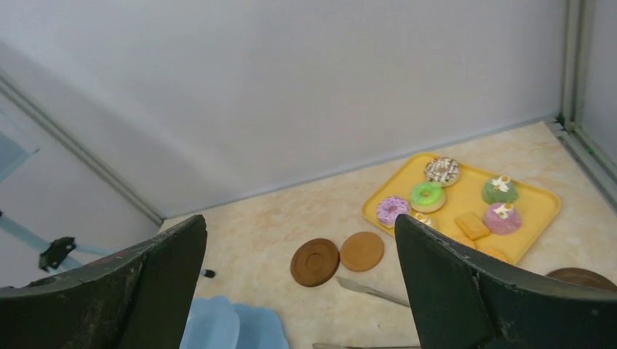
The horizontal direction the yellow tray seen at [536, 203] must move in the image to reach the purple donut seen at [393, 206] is left.
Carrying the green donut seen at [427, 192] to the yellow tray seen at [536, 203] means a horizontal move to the right in the frame.
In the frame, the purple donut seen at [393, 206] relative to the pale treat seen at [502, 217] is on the left.
